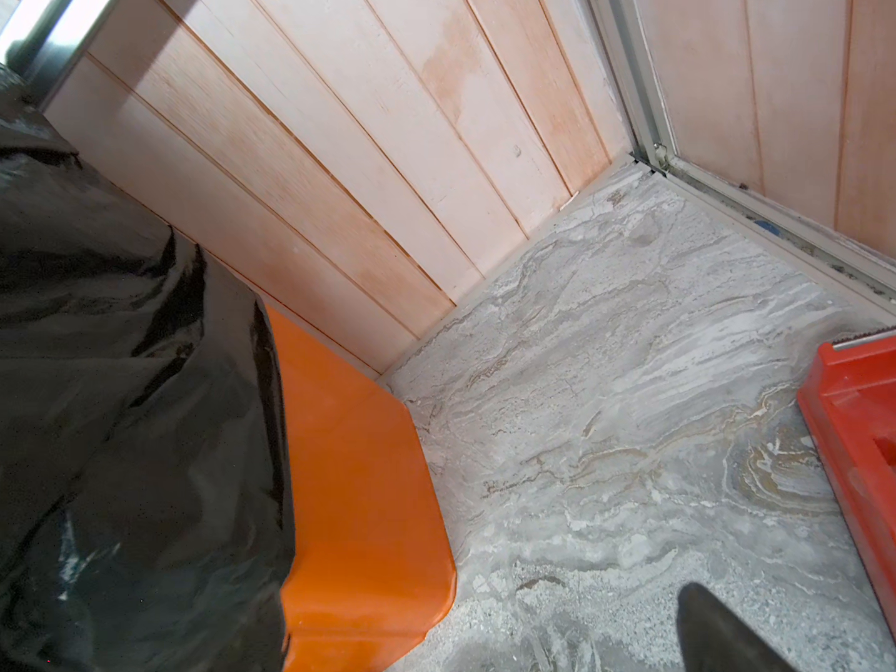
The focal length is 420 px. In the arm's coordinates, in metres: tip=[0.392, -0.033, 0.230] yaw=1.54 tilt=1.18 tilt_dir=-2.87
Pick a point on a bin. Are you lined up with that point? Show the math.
Bin: pixel (362, 494)
Going straight down, the gripper lands at: (694, 653)
Gap right in the image ≈ -0.174 m
Gap up in the image ≈ 0.093 m
Image right, in the arm's axes = (cos(yaw), sin(yaw)) = (cos(1.54), sin(1.54)) = (0.031, 1.000)
Image up, in the arm's axes = (-sin(yaw), cos(yaw)) = (-1.000, 0.031)
Move = gap right × image right + gap up × image up = -0.174 × (0.031, 1.000) + 0.093 × (-1.000, 0.031) = (-0.098, -0.171) m
New position = tip + move = (0.392, -0.033) + (-0.098, -0.171) = (0.294, -0.204) m
Distance to move = √((-0.098)² + (-0.171)²) = 0.197 m
Lined up (within 0.02 m)? 0.197 ≥ 0.02, so no
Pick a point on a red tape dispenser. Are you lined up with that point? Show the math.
Red tape dispenser: pixel (881, 403)
Going straight down, the gripper lands at: (694, 653)
Gap right in the image ≈ 0.122 m
Gap up in the image ≈ 0.090 m
Image right, in the arm's axes = (cos(yaw), sin(yaw)) = (cos(1.54), sin(1.54)) = (0.031, 1.000)
Image up, in the arm's axes = (-sin(yaw), cos(yaw)) = (-1.000, 0.031)
Move = gap right × image right + gap up × image up = 0.122 × (0.031, 1.000) + 0.090 × (-1.000, 0.031) = (-0.086, 0.125) m
New position = tip + move = (0.392, -0.033) + (-0.086, 0.125) = (0.306, 0.092) m
Distance to move = √((-0.086)² + 0.125²) = 0.152 m
Lined up (within 0.02 m)? 0.152 ≥ 0.02, so no
